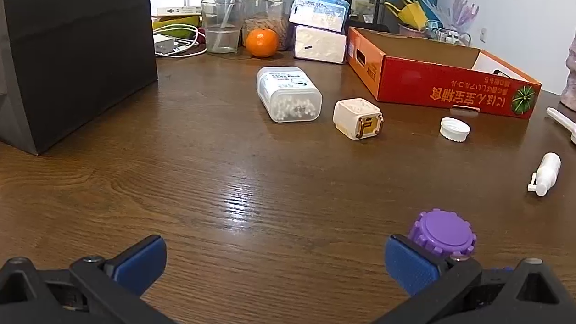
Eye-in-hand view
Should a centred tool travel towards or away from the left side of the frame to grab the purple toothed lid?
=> Away from
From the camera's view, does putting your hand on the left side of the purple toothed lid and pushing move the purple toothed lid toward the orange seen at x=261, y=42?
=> No
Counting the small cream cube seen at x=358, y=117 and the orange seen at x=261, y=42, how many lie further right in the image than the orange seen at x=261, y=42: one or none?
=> One
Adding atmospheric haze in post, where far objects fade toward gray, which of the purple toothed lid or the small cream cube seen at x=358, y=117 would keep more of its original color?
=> The purple toothed lid
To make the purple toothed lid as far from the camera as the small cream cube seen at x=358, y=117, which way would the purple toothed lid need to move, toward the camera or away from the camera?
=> Away from the camera
